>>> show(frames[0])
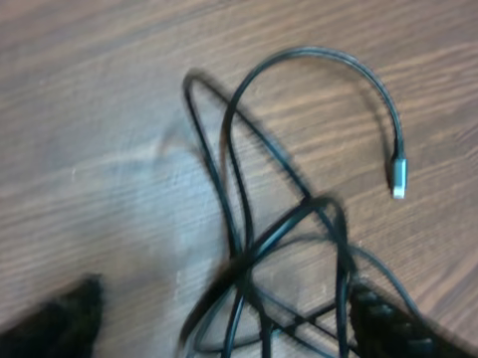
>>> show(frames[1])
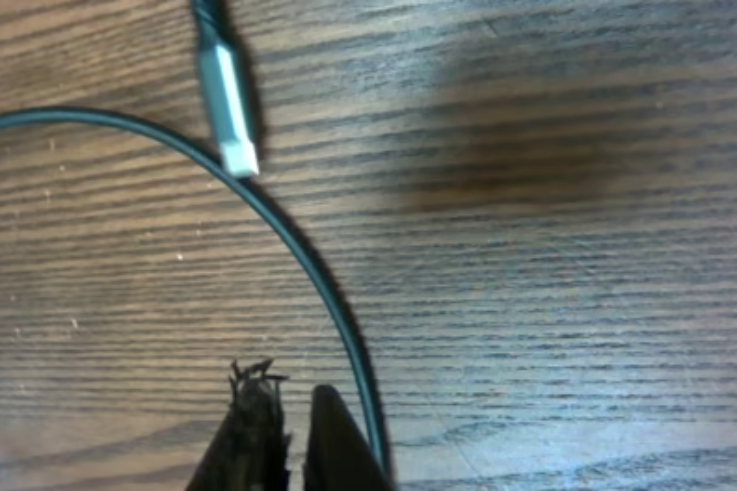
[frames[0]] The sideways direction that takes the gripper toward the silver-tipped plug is right.
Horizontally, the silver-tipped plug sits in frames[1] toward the left.
